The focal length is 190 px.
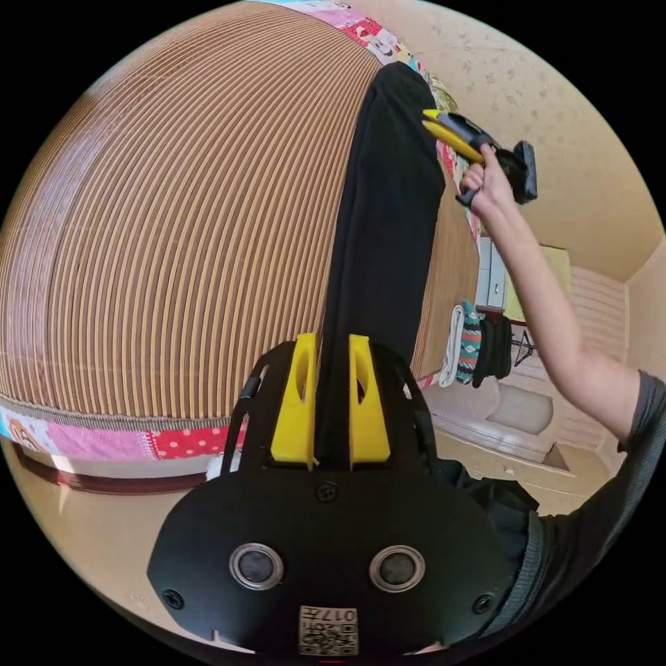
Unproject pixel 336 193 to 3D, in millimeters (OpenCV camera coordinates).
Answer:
(0, -176, 200)

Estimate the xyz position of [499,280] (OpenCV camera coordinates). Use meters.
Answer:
(1.809, -0.643, 1.653)

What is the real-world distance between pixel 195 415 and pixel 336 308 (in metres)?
0.19

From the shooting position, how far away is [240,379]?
0.17 meters

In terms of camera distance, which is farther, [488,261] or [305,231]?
[488,261]

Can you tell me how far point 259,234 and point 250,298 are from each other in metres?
0.06

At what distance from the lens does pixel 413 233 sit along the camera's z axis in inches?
13.06

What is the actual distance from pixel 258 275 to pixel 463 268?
0.93 m

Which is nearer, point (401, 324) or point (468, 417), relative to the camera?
point (401, 324)

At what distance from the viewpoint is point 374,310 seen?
286 mm

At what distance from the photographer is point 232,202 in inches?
5.02

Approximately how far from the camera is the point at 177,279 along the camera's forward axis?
4.56 inches

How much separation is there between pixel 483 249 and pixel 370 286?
7.953ft

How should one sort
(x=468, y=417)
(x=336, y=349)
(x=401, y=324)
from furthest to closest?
(x=468, y=417), (x=401, y=324), (x=336, y=349)

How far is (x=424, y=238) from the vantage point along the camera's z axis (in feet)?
1.20

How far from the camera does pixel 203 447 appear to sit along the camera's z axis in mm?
159

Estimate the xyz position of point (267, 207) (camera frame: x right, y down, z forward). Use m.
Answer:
(-0.065, -0.122, 0.151)

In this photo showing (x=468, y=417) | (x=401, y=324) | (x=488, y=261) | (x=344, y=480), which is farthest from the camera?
(x=468, y=417)

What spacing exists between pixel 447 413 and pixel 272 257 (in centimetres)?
308.0

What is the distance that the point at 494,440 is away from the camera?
1.99 m

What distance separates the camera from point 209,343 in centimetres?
14.6

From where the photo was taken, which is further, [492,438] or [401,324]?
[492,438]

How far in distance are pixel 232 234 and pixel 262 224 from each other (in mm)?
30
